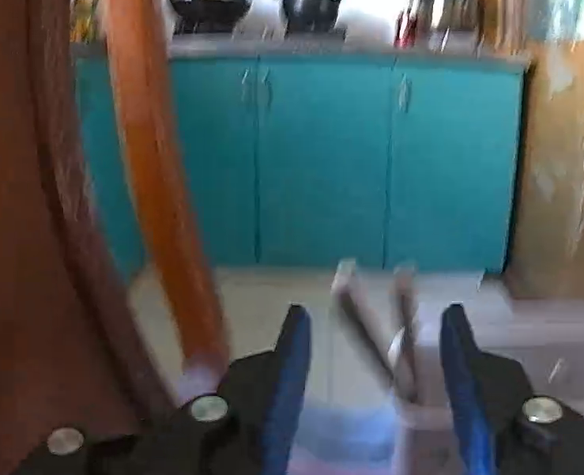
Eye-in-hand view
Input: How far does the camera sit from the surface at [271, 11]? Tell me briefly.
Output: 1.8 meters or so.
Input: closest to cam between the surface at [269, 2] and the surface at [564, 295]? Answer in a sentence.
Output: The surface at [564, 295] is closest.
Input: Find the depth of the surface at [555, 299]. Tell me briefly.
Output: Around 1.2 meters.
Input: Which is nearer to the camera, would you say: the surface at [500, 406] or the surface at [497, 63]? Answer in a sentence.
Output: The surface at [500, 406] is in front.
Input: I want to know how far the surface at [528, 260] is from the camera. Tell me briefly.
Output: Around 1.4 meters.
Input: How far would I have to move to get from the surface at [528, 260] to the surface at [497, 63] in a straight line? Tell me briefly.
Output: 0.6 meters or so.
Input: For the log: distance between the surface at [500, 406] and the surface at [564, 295]? Tell me briefly.
Output: About 1.2 meters, straight-line.
